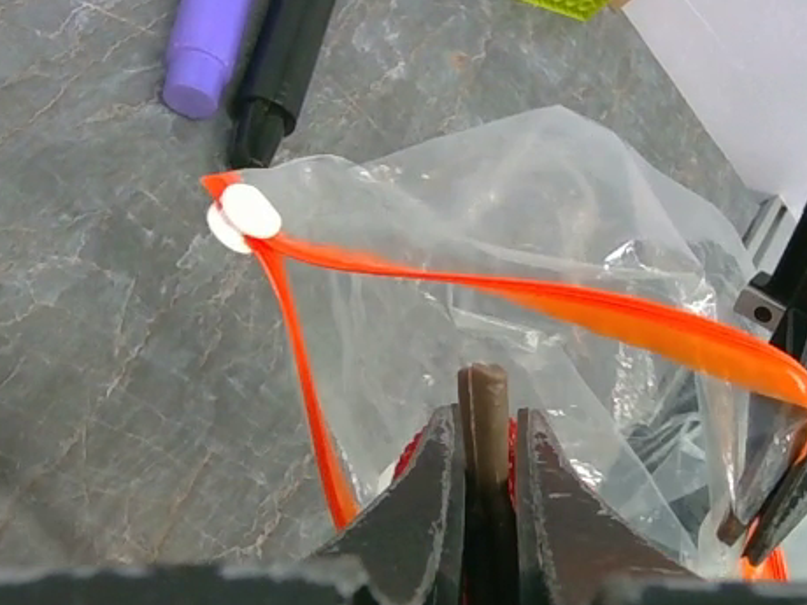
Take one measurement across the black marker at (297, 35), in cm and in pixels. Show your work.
Physical size ≈ 3.1 cm
Edges: (263, 24), (321, 43)
Size in pixels = √((321 − 263)² + (43 − 24)²) = 61 px
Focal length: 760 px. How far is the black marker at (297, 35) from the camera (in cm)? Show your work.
Depth = focal length × physical size ÷ size in pixels = 760 × 3.1 ÷ 61 = 38.6 cm
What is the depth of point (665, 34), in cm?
73.1
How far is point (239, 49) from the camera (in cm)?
39.6
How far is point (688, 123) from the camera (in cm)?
71.3
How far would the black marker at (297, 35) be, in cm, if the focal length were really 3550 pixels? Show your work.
Depth = focal length × physical size ÷ size in pixels = 3550 × 3.1 ÷ 61 = 180.4 cm
